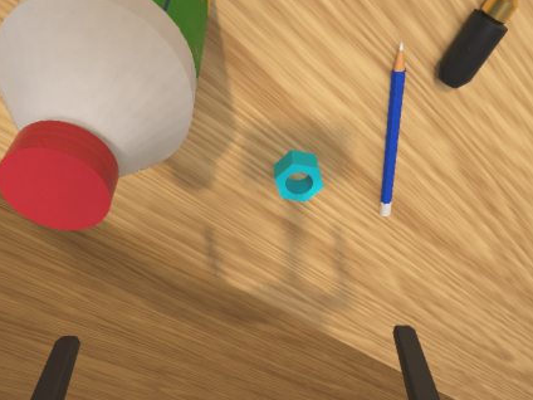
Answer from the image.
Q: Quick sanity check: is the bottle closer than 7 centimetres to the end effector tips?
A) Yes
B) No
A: B
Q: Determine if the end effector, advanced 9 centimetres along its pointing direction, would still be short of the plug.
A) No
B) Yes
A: B
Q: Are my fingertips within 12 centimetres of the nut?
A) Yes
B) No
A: B
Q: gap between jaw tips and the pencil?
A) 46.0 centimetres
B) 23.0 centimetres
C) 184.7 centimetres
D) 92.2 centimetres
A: B
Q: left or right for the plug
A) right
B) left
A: A
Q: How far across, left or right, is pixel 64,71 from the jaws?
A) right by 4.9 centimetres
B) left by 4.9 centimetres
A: B
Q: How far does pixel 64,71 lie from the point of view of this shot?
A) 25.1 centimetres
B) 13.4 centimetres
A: B
